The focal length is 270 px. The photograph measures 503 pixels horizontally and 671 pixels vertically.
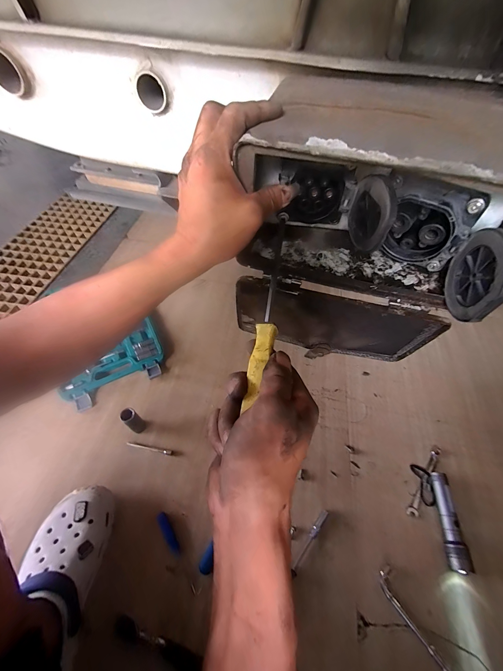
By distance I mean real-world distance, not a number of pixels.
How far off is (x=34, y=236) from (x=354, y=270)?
3.738 ft

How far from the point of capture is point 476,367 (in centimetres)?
66.4

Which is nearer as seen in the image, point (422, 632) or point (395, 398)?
point (422, 632)

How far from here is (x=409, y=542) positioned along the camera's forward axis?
45.4 cm

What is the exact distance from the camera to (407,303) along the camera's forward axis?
29.0cm

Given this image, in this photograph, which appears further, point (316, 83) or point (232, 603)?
point (316, 83)

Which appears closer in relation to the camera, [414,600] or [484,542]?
[414,600]

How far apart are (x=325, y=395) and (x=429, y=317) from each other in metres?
0.38

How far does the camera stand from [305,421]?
18.6cm

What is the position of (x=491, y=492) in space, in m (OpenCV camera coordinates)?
(0.456, 0.299, 0.514)

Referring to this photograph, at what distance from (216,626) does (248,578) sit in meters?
0.04

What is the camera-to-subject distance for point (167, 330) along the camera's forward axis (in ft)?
2.40

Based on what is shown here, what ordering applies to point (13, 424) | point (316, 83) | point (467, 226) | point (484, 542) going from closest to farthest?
point (467, 226) → point (316, 83) → point (484, 542) → point (13, 424)

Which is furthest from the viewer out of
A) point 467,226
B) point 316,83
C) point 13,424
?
point 13,424

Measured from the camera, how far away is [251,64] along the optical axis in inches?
12.08

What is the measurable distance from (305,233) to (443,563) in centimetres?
55.5

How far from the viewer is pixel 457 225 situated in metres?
0.25

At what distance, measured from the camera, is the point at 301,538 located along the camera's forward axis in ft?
1.53

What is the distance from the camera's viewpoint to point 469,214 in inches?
9.63

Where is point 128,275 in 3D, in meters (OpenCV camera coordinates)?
(-0.115, -0.055, 0.251)

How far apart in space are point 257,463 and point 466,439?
612mm

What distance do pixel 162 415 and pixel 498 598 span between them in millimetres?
653

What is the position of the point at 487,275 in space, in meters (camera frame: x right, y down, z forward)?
(0.199, -0.051, 0.228)
